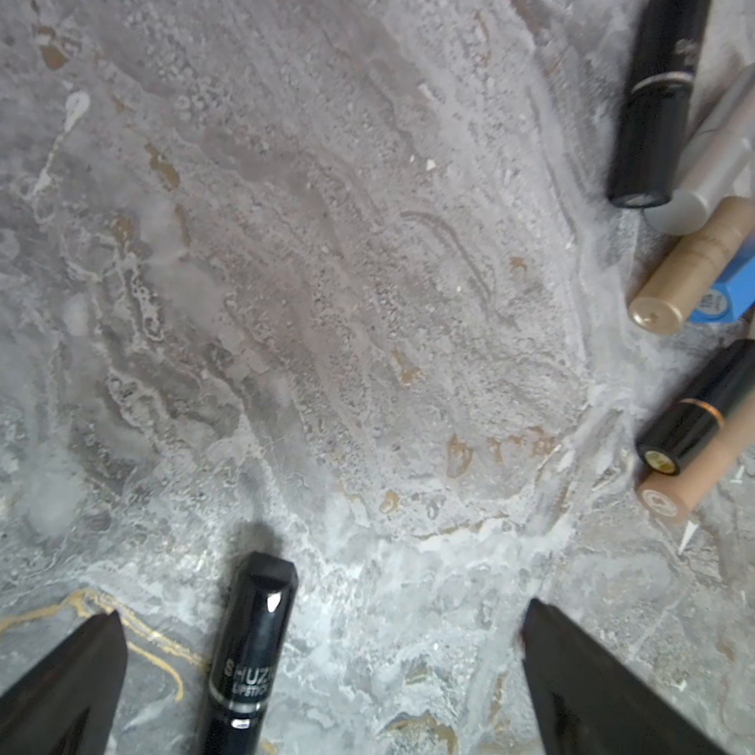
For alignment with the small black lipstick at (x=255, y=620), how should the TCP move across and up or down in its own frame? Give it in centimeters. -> The gripper should go 2.0 centimeters to the left and 2.7 centimeters down.
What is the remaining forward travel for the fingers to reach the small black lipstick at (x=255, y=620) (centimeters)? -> Close to 2.1 centimeters.
